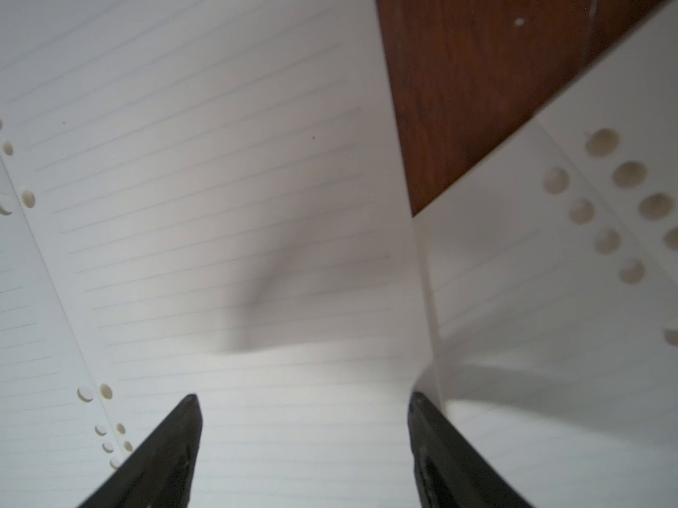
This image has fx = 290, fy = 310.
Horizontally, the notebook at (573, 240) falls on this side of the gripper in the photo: right
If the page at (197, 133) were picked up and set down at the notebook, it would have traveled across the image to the right.
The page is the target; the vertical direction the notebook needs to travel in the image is up.
